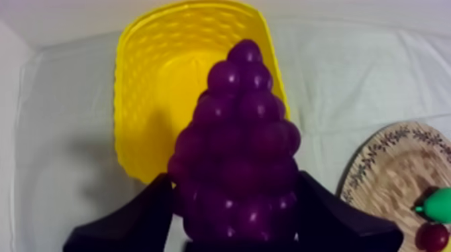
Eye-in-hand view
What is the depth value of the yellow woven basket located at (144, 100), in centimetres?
36.0 cm
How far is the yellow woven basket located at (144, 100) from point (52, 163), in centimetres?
20.5 cm
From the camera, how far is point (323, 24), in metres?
0.440 m
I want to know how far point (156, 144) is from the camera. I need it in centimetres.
36.1 cm
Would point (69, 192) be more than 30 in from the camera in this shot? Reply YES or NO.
NO
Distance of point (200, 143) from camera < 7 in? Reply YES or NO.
YES
